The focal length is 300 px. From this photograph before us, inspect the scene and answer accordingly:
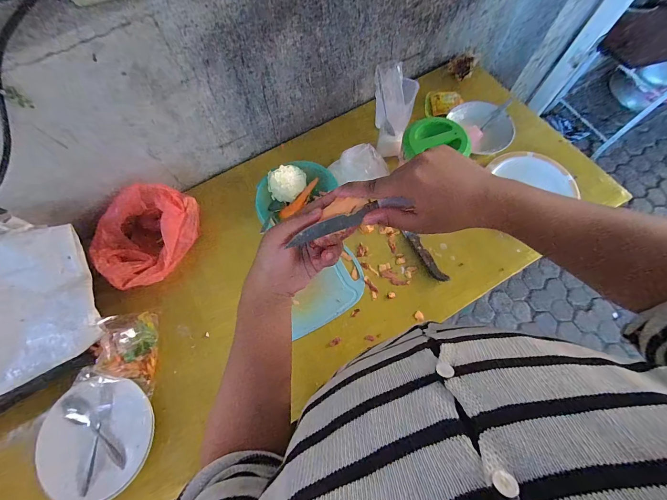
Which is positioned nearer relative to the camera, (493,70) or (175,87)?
(175,87)

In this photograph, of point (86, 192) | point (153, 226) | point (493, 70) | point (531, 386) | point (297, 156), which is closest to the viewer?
point (531, 386)

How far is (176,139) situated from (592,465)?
0.78m

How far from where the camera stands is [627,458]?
15.7 cm

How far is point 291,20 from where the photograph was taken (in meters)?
0.59

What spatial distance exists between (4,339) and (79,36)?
0.52 m

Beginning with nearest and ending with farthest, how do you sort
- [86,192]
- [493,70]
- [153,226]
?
[86,192] → [153,226] → [493,70]

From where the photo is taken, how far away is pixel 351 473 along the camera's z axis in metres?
0.19

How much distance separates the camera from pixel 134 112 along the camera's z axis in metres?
0.57

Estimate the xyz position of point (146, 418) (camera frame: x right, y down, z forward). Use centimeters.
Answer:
(-34.5, 31.1, 56.3)

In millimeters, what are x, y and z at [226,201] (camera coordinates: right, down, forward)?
(-263, -118, 745)

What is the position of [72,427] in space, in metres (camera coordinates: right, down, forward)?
(-0.478, 0.326, 0.558)

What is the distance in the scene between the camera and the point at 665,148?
1.68 meters

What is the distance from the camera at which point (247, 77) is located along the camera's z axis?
0.63 meters

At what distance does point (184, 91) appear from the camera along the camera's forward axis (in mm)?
587

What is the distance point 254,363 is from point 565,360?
28.9 cm

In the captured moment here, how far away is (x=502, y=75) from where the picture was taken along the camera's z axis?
109.5cm

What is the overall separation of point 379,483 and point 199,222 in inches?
26.16

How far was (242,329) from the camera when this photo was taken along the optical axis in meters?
0.34

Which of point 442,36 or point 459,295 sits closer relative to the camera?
point 459,295

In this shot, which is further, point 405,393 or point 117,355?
point 117,355

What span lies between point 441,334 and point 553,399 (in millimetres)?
103

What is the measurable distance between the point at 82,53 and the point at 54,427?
0.64m
